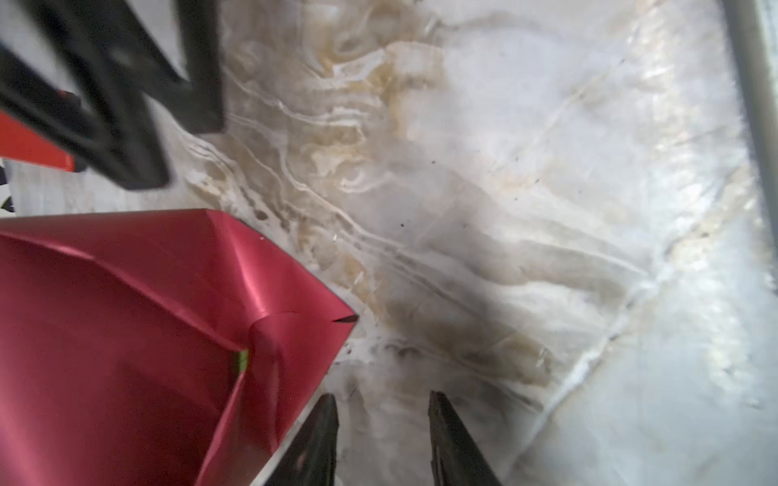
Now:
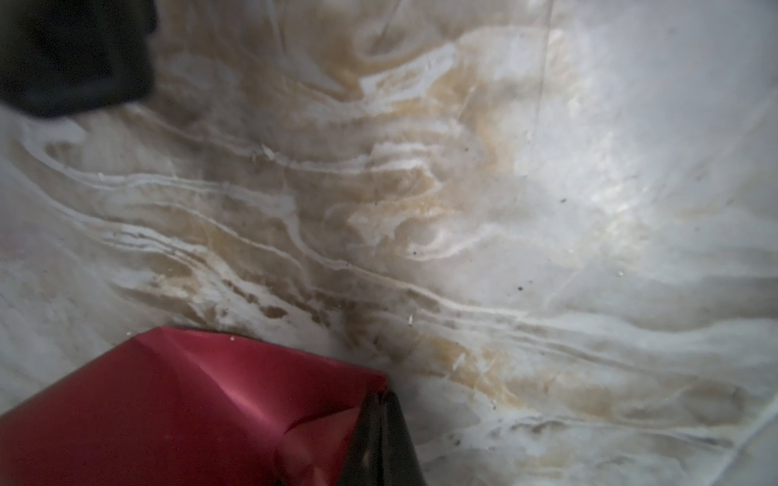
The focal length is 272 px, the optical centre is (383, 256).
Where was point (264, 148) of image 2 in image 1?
[278, 102]
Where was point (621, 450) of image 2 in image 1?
[459, 390]
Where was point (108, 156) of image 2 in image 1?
hidden
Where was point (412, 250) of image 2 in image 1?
[343, 184]
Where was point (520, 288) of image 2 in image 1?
[402, 225]
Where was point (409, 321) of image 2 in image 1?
[334, 238]
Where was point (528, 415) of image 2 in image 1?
[398, 338]
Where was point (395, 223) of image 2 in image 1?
[337, 162]
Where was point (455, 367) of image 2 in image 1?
[355, 282]
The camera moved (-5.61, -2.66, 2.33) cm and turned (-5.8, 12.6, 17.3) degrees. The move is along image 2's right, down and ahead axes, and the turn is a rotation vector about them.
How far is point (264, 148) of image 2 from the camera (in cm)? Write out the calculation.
Same point in image 1: (278, 102)
Lens distortion: small, but non-square pixels can throw off triangulation
Estimated depth ~ 7.6 cm
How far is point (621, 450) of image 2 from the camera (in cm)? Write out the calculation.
Same point in image 1: (459, 390)
Lens distortion: small, but non-square pixels can throw off triangulation
Estimated depth ~ 8.1 cm
